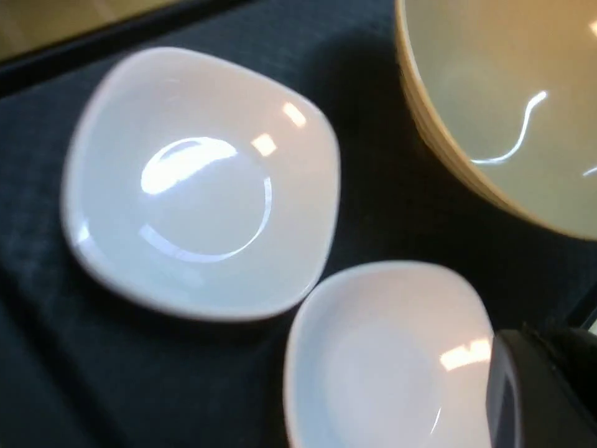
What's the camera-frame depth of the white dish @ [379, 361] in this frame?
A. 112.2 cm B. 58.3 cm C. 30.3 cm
C.
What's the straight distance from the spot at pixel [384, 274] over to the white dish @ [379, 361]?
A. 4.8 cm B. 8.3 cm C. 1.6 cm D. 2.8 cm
A.
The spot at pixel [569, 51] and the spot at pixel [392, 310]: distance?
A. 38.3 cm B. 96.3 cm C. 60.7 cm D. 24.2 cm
D.
